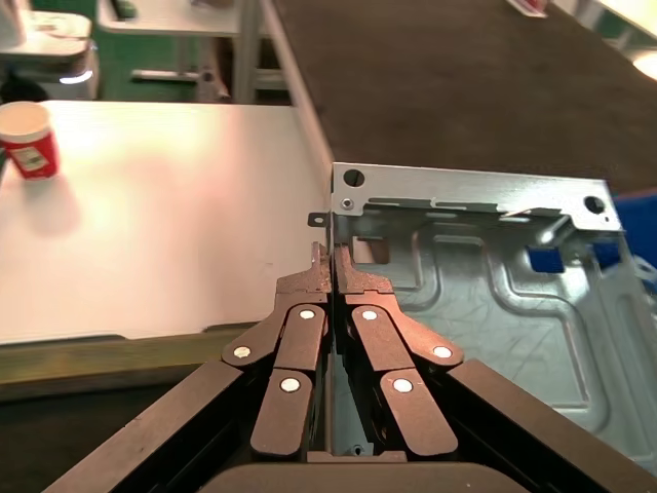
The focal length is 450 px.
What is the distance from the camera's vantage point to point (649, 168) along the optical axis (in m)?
0.632

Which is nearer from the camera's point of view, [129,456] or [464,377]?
[129,456]

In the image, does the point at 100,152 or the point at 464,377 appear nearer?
the point at 464,377

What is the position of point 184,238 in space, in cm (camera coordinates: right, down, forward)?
(-22.1, -1.2, 67.3)

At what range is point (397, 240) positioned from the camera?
17.9 cm

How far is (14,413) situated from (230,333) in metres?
0.232

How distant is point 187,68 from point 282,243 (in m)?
2.134

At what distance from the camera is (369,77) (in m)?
0.679

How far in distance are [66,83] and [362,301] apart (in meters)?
2.405

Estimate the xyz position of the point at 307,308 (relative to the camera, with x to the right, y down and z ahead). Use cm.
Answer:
(-0.6, 1.6, 11.8)

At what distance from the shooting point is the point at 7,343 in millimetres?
513

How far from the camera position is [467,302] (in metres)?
0.173

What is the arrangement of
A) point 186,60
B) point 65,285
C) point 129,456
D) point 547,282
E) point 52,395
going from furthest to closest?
1. point 186,60
2. point 65,285
3. point 52,395
4. point 547,282
5. point 129,456

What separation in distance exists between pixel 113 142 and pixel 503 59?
27.80 inches

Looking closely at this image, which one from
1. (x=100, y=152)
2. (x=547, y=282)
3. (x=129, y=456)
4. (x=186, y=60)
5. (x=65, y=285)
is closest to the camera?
(x=129, y=456)

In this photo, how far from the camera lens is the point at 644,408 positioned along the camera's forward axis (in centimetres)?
15.4

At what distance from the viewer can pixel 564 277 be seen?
18.0 centimetres

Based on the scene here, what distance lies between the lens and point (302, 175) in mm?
809

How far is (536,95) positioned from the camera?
0.720 meters

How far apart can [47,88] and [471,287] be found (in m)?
2.433

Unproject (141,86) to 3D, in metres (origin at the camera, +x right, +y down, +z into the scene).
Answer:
(-1.023, -0.871, 2.382)

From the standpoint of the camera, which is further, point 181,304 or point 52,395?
point 181,304

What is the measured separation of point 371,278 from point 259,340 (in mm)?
44
